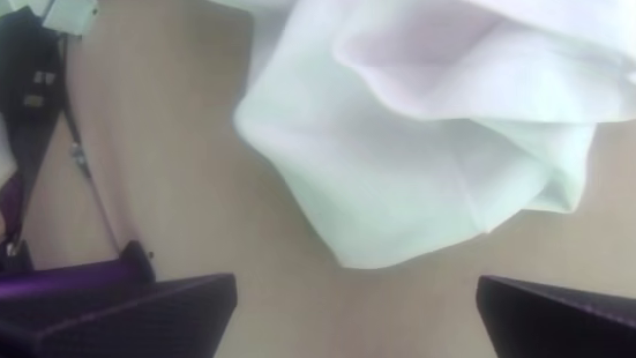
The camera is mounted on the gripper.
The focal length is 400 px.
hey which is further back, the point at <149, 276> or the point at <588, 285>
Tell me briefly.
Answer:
Probably the point at <149, 276>.
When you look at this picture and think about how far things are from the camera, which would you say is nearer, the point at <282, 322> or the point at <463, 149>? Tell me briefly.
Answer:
The closer one is the point at <463, 149>.
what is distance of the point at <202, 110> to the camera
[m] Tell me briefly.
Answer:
It's about 0.292 m away.
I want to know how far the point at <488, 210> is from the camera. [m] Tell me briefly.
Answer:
Looks like 0.157 m.
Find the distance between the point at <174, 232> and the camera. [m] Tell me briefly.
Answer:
Roughly 0.308 m.
